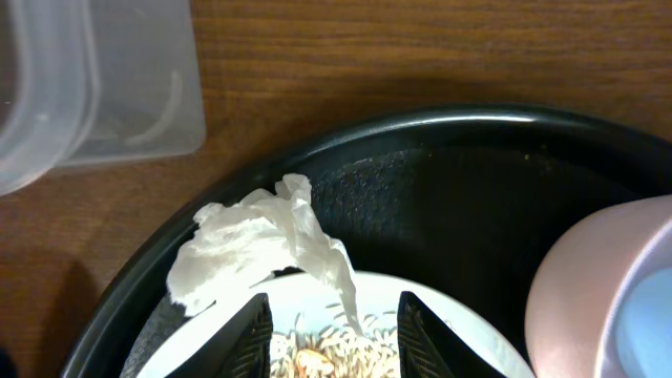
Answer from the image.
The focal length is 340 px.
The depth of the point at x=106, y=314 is 5 in.
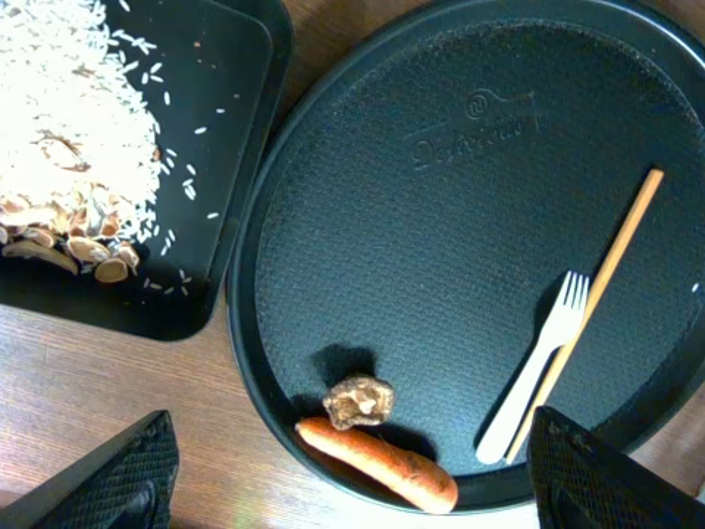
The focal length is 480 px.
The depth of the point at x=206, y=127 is 10 in.
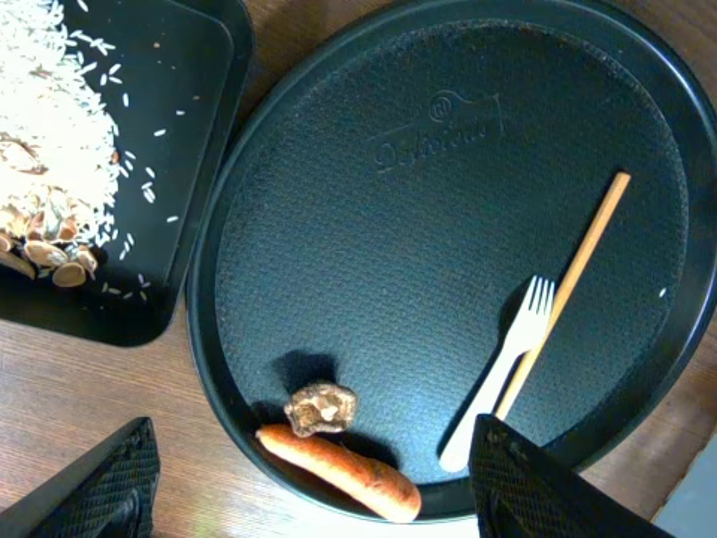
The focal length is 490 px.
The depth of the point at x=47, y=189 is 10 in.
